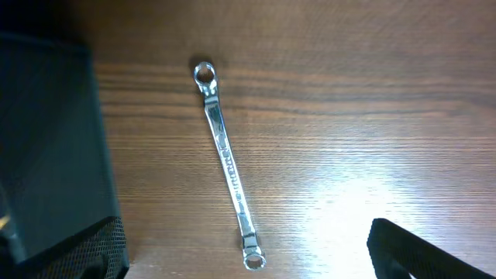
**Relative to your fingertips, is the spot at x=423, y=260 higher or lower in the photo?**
lower

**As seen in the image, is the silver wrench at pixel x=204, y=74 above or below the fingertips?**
above

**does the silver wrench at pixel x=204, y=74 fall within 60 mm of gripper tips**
no

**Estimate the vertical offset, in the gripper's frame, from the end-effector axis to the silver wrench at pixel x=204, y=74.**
up: 40 mm

